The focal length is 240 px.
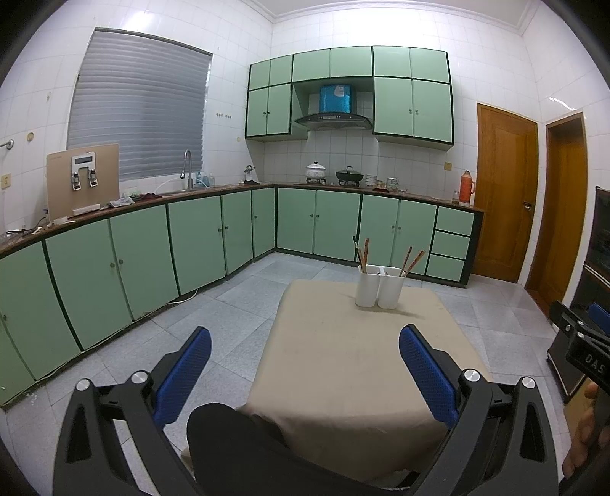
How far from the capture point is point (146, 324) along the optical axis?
128.0cm

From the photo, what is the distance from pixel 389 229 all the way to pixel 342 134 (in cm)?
131.6

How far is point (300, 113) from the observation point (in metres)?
2.387

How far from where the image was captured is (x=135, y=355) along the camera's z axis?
3.286 ft

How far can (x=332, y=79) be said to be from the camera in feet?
6.299

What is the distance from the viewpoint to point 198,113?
6.071ft

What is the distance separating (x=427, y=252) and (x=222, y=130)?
98.66 inches

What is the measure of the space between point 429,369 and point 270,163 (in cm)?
327.1

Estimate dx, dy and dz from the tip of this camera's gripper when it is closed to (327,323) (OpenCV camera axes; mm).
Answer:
(66, 149, 526)

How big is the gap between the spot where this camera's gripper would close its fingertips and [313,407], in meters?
0.362

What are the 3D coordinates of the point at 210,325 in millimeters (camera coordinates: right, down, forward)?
(-607, 425, 1390)

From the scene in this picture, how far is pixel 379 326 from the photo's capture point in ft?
2.106

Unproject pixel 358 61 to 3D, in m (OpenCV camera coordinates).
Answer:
(0.549, -2.026, 1.708)

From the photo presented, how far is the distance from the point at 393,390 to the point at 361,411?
0.295 feet

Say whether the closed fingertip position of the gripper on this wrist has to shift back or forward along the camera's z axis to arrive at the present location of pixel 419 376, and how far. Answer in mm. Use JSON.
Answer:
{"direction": "back", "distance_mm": 42}

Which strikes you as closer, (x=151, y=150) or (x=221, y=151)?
(x=151, y=150)

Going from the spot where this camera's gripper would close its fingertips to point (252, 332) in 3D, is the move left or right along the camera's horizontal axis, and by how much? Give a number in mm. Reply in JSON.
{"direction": "left", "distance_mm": 318}

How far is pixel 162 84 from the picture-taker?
136.6 centimetres

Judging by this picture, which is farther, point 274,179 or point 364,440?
point 274,179

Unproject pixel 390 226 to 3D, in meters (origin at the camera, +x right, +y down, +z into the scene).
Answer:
(0.813, -0.315, 2.099)

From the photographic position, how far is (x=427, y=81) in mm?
1515

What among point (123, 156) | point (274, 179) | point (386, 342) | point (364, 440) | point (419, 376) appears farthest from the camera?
point (274, 179)

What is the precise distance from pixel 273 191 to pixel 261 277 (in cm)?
98.7

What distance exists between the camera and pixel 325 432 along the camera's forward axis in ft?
1.187

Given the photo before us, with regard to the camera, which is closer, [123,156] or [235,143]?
[123,156]

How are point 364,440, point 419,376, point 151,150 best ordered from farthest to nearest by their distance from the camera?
point 151,150 → point 364,440 → point 419,376

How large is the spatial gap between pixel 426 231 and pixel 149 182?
2.518m
